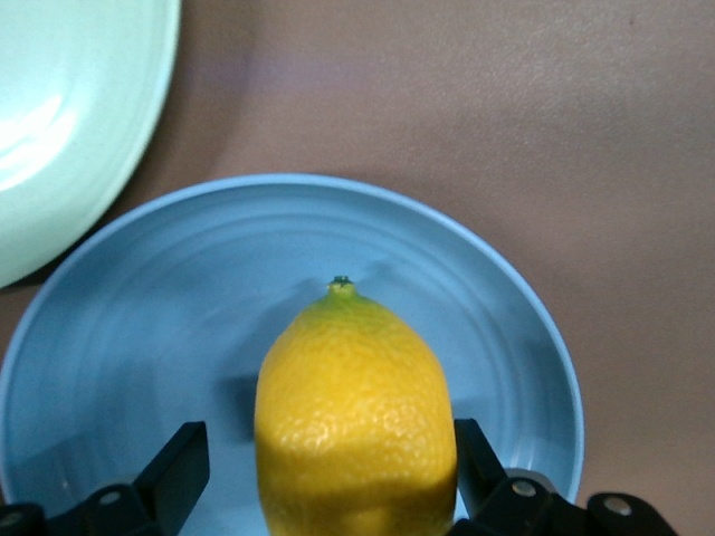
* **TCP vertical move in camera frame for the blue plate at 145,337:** up
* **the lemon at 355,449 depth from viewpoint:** 4 in
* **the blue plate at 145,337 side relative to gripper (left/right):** left
